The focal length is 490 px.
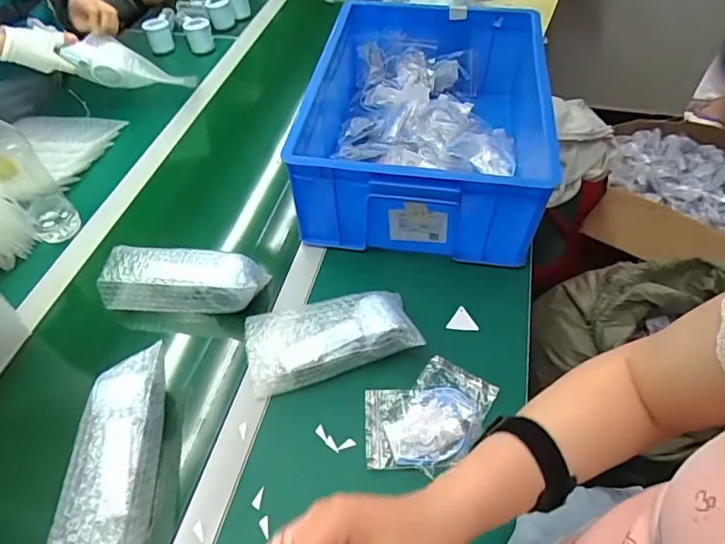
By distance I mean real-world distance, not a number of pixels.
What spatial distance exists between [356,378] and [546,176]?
708 millimetres

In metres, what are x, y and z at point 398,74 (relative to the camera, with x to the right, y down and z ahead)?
(0.068, -0.374, 0.932)

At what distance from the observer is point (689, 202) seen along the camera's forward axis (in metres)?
1.27

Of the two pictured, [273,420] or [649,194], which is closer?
[273,420]

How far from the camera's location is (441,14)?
2.776 feet

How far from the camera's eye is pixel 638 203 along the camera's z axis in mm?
1223

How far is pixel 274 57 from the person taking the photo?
140.9 centimetres

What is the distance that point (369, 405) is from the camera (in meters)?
0.56

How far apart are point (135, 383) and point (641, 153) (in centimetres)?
144.7

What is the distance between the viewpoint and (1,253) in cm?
69.4

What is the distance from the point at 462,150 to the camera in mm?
790

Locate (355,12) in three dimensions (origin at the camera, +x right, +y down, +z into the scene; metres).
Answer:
(-0.012, -0.458, 0.868)

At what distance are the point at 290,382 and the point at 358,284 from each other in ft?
0.57

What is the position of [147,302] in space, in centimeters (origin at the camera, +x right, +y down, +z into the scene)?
(-28.6, 4.1, 65.5)

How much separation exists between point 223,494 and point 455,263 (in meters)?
0.42

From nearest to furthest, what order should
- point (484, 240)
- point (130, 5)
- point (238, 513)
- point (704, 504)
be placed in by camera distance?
point (704, 504), point (238, 513), point (484, 240), point (130, 5)

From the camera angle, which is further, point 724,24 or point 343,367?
point 724,24

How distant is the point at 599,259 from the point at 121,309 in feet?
3.49

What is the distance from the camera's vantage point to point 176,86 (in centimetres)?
94.3

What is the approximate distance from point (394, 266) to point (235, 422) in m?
0.30

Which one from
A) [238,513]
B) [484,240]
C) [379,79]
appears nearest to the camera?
[238,513]

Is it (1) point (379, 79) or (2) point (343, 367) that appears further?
(1) point (379, 79)

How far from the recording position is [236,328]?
27.41 inches
